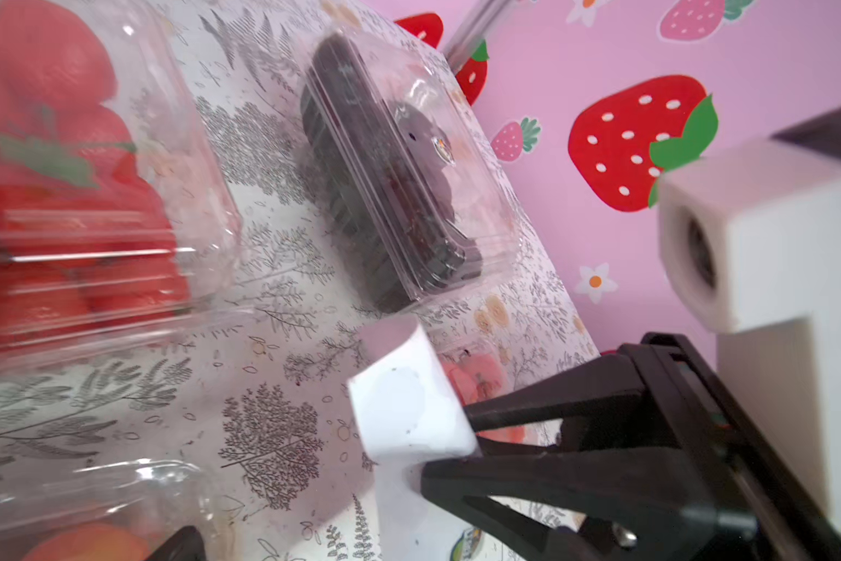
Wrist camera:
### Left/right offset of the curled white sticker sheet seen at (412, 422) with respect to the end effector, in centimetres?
1.0 centimeters to the right

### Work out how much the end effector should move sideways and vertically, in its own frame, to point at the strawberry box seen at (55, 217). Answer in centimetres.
11.4 centimeters to the left / 6.3 centimeters up

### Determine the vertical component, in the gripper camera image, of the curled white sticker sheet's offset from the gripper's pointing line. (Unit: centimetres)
1.3 centimeters up

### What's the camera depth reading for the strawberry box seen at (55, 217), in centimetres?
roughly 12.9 centimeters

